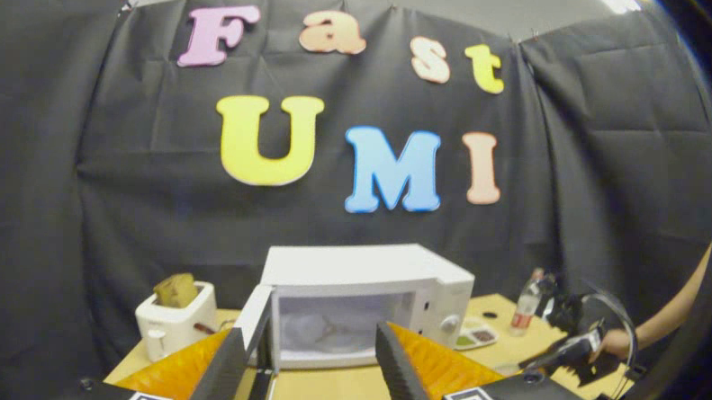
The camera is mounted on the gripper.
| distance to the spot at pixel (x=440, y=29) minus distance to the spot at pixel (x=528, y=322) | 15.9 inches |
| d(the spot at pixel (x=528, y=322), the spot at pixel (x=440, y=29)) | 53.9 inches |
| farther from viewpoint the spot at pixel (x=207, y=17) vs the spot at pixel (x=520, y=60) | the spot at pixel (x=520, y=60) |
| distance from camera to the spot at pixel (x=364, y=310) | 28.1 inches |
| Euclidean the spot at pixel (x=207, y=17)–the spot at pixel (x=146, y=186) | 31.6 inches |
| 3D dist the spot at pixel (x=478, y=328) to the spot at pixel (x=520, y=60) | 56.8 inches |
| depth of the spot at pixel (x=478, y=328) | 30.0 inches |
